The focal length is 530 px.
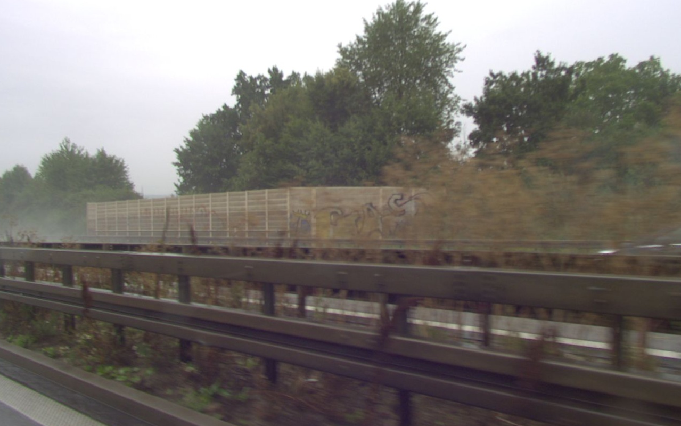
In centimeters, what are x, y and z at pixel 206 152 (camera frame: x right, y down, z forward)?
(-1483, -658, 5856)

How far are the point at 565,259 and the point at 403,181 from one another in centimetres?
2970

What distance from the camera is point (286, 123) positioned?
140 ft

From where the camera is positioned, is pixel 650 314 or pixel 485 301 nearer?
pixel 650 314

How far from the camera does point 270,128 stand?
41.4m

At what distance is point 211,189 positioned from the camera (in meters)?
62.9

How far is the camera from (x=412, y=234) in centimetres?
3072

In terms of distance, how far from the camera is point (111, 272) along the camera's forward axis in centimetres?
563

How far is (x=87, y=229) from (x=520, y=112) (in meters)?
40.3

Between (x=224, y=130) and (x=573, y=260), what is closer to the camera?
(x=573, y=260)

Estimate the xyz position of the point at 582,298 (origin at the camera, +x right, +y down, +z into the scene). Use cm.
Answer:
(123, 42, 273)

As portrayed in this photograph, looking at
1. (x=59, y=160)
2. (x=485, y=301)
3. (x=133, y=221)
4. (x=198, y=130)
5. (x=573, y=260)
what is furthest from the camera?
(x=59, y=160)

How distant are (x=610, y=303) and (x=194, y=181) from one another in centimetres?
5977

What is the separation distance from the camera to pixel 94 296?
362 inches

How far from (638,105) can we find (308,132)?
2395 cm

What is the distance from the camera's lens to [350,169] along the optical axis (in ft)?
113

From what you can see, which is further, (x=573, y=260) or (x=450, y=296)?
(x=573, y=260)

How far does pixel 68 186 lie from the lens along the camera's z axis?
245ft

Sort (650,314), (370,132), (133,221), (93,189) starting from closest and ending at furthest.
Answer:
(650,314) < (370,132) < (133,221) < (93,189)

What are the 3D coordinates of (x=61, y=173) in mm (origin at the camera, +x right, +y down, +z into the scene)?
(-40431, -5561, 75965)

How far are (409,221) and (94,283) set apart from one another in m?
24.7

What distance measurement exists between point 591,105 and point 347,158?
65.7ft

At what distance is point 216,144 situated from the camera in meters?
59.4
